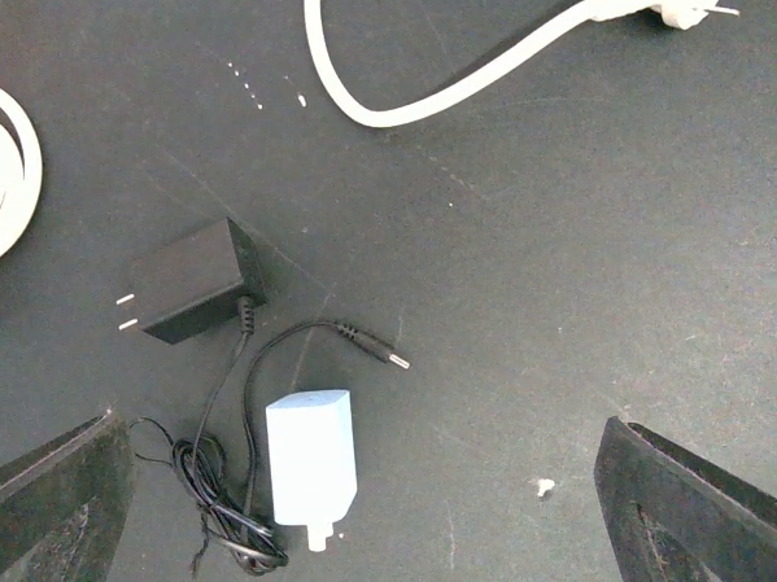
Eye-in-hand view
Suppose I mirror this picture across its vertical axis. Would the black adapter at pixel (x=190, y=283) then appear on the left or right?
right
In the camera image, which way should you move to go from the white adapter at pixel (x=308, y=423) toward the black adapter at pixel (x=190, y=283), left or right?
left
